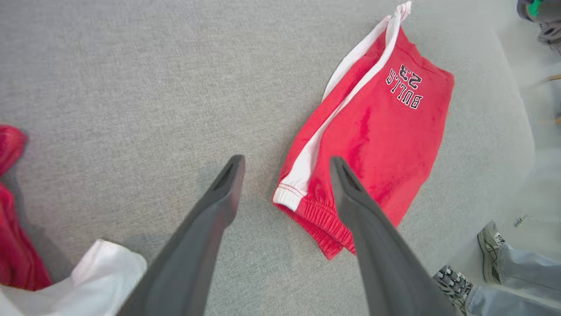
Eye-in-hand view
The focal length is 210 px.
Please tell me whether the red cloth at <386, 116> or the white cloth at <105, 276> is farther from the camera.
red cloth
